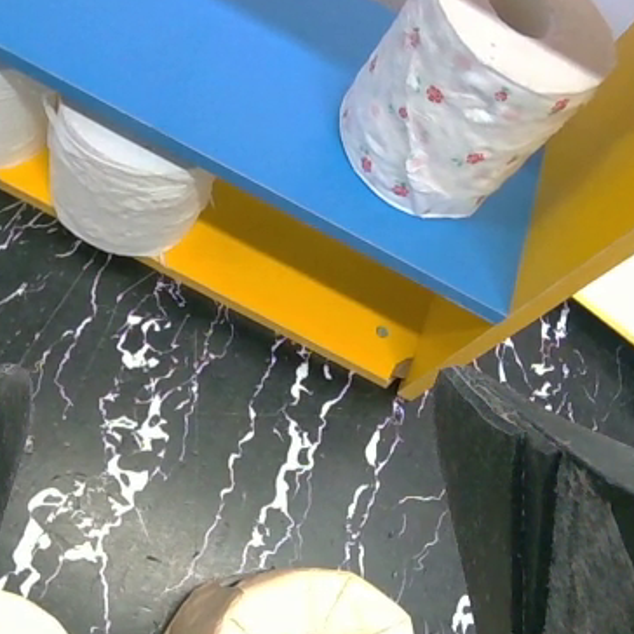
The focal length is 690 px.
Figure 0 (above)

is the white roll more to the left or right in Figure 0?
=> Right.
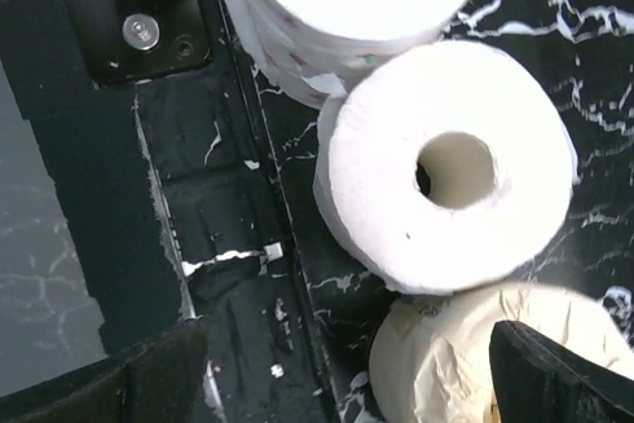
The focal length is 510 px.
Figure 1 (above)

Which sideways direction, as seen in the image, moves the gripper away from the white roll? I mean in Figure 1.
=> Left.
